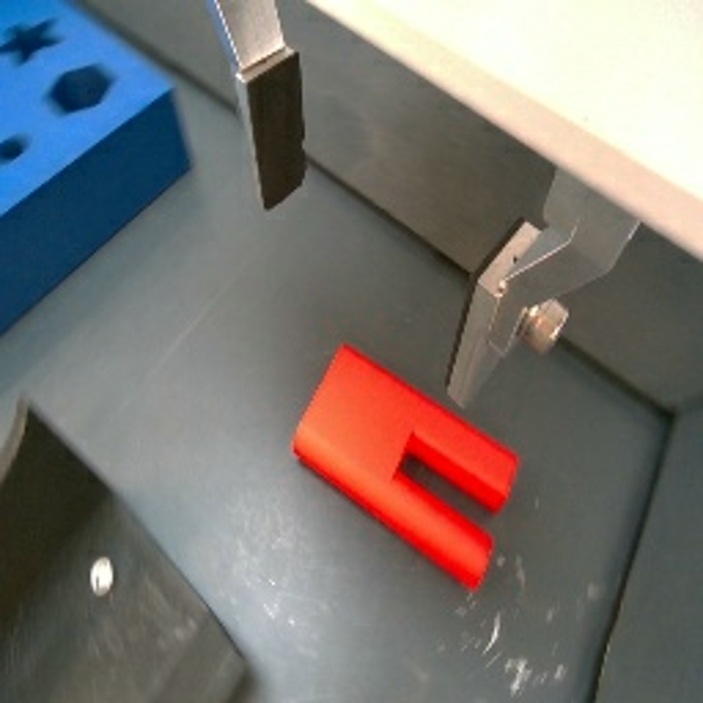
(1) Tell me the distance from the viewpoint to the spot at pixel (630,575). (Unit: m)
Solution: 0.194 metres.
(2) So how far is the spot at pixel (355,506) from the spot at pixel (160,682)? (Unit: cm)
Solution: 10.3 centimetres.
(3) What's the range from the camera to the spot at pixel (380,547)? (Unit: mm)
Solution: 210 millimetres.
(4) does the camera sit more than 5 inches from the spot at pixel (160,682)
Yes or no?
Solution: Yes.
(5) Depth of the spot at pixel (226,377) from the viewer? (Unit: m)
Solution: 0.249 metres.
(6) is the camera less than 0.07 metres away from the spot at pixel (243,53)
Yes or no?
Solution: No.
